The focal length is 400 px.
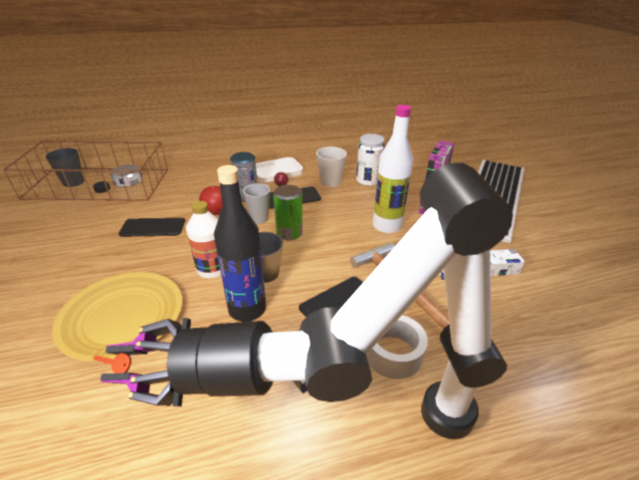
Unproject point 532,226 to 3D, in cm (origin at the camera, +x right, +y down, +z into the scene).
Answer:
(55.4, -3.4, 103.5)

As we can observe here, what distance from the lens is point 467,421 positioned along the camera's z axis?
56.7 cm

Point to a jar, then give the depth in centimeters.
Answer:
(369, 158), 114.1 centimeters

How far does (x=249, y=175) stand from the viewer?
107.0 centimetres

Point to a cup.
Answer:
(330, 166)

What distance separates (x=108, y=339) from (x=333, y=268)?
46.3cm

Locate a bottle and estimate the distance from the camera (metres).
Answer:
(394, 176), 0.912 metres

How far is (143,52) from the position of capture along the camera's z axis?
252.9 centimetres

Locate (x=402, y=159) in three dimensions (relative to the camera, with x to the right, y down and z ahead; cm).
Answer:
(18.5, -17.7, 89.2)

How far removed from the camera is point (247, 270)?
690mm

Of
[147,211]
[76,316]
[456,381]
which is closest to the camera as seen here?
[456,381]

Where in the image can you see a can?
(128, 177)

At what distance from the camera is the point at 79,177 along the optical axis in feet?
3.835

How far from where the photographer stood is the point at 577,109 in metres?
1.789

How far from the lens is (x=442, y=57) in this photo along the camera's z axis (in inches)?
100.34

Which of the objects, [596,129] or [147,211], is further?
[596,129]

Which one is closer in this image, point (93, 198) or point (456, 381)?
point (456, 381)

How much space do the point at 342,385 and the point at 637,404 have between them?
57.3 centimetres

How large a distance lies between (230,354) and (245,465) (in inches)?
10.78

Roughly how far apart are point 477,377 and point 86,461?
1.795 ft

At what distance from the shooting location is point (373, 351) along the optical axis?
2.146 feet
